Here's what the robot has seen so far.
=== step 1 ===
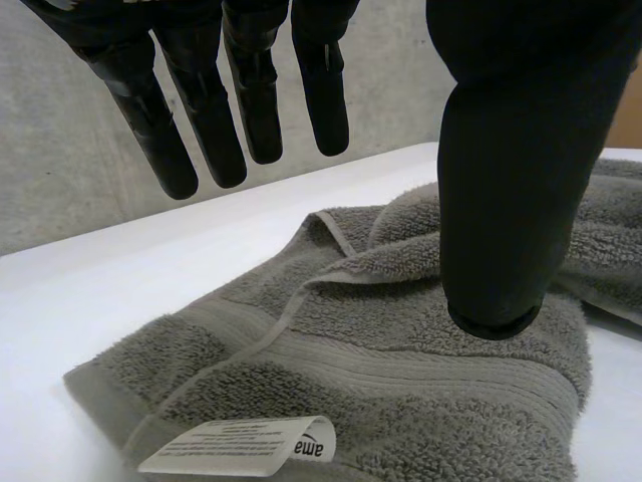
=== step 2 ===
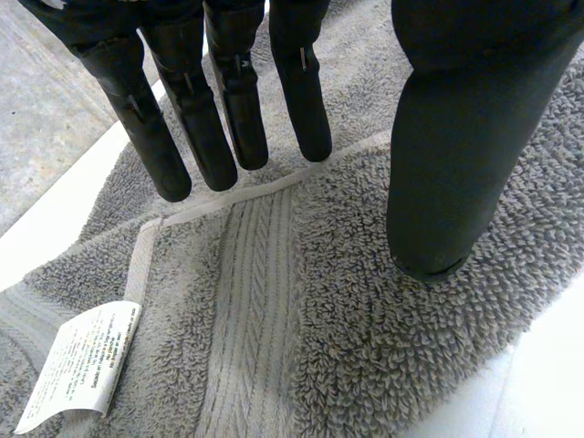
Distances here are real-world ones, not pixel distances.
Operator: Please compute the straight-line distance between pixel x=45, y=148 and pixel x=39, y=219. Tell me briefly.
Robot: Straight line: 10.6cm.
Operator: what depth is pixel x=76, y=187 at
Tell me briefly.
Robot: Depth: 44.0cm.
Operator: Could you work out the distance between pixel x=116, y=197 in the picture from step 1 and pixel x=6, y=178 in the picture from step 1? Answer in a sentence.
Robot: I'd say 12.4cm.
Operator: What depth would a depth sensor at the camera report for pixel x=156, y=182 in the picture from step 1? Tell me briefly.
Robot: 58.3cm.
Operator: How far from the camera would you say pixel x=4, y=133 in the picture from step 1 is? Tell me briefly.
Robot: 46.8cm or so.
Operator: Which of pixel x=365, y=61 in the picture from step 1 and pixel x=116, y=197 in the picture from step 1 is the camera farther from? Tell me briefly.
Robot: Pixel x=365, y=61 in the picture from step 1.
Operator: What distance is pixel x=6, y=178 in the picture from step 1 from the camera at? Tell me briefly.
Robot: 47.9cm.
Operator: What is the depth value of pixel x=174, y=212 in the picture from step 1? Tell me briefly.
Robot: Around 58.8cm.
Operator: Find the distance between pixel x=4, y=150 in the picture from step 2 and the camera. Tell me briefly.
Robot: About 43.7cm from the camera.
